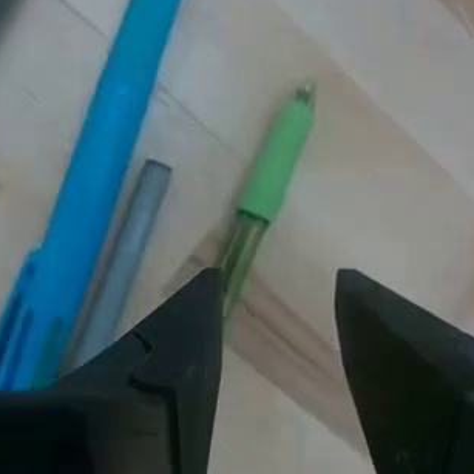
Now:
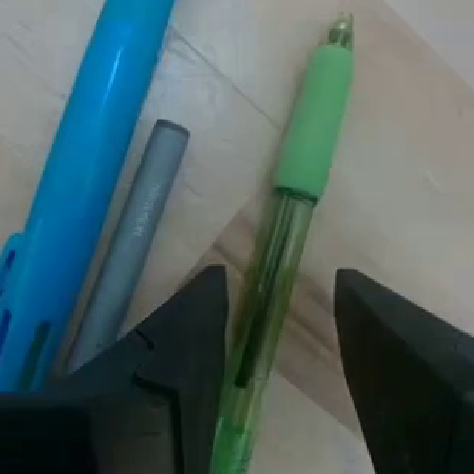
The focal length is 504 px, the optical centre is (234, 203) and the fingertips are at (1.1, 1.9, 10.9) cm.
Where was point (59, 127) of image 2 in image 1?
[70, 164]
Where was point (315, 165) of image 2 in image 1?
[272, 194]
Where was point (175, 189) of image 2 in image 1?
[160, 213]
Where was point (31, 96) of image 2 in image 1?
[45, 139]
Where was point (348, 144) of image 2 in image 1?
[300, 175]
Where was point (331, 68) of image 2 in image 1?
[294, 119]
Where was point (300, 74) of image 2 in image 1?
[266, 123]
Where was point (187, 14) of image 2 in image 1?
[170, 71]
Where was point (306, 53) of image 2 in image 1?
[267, 103]
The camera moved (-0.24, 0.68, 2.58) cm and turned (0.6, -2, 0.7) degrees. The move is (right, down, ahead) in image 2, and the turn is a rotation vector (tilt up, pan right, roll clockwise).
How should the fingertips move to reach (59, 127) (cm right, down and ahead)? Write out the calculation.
Match in image 1: (70, 164)
Lens distortion: small
Corrected for the turn = (70, 164) rotated by (-0.6, 2, -0.7) degrees = (89, 172)
Shift in y = 172 - 127 = 45 px
Pixels from centre = 172 - 203 = -31 px
Depth = (focal length * move down - pixels from centre * move ahead) / shift = (504 * 0.68 - (-31) * 2.58) / 45 = (342.72 - (-79.98)) / 45 = 422.7 / 45 = 9.4 cm
Right of the camera = (x - centre x) * depth / focal length = (59 - 234) * 9.4 / 504 = -3.3 cm
Down from the camera = (y - centre y) * depth / focal length = (127 - 203) * 9.4 / 504 = -1.4 cm
Offset = (right, down, depth) - fingertips = (-3.3, -1.4, 9.4) - (1.1, 1.9, 10.9) = (-4.4, -3.3, -1.5) cm
If I closed now, would that point be between the fingertips? no
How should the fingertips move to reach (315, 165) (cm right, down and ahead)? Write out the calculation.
Match in image 1: (272, 194)
Lens distortion: small
Corrected for the turn = (272, 194) rotated by (-0.6, 2, -0.7) degrees = (290, 199)
Shift in y = 199 - 165 = 34 px
Pixels from centre = 199 - 203 = -4 px
Depth = (focal length * move down - pixels from centre * move ahead) / shift = (504 * 0.68 - (-4) * 2.58) / 34 = (342.72 - (-10.32)) / 34 = 353.04 / 34 = 10.4 cm
Right of the camera = (x - centre x) * depth / focal length = (315 - 234) * 10.4 / 504 = 1.7 cm
Down from the camera = (y - centre y) * depth / focal length = (165 - 203) * 10.4 / 504 = -0.8 cm
Offset = (right, down, depth) - fingertips = (1.7, -0.8, 10.4) - (1.1, 1.9, 10.9) = (0.6, -2.7, -0.5) cm
If I closed now, would that point be between the fingertips? no
